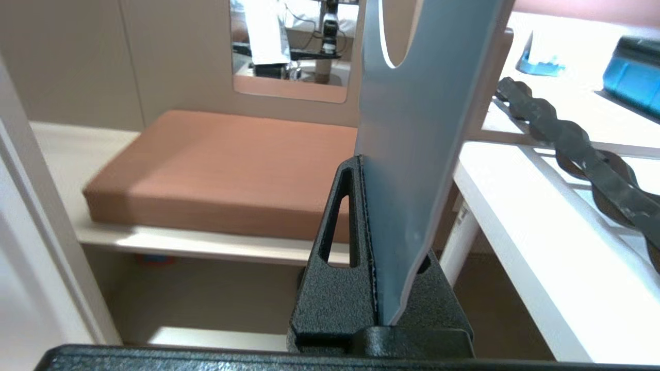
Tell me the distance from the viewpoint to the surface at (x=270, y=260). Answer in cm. 66.7 cm
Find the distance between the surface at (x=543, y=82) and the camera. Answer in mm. 809 mm
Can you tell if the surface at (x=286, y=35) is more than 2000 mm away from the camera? no
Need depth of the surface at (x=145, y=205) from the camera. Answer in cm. 65.4 cm
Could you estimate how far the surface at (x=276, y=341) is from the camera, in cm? 87.7 cm
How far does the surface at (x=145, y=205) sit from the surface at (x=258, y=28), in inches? 21.8 in
